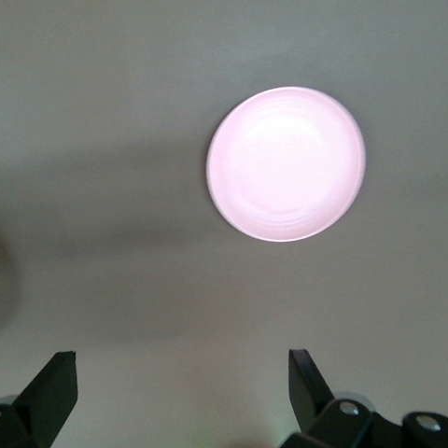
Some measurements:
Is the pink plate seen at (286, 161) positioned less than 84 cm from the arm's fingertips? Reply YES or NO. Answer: YES
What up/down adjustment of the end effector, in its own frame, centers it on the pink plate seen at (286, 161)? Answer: 10.7 cm up
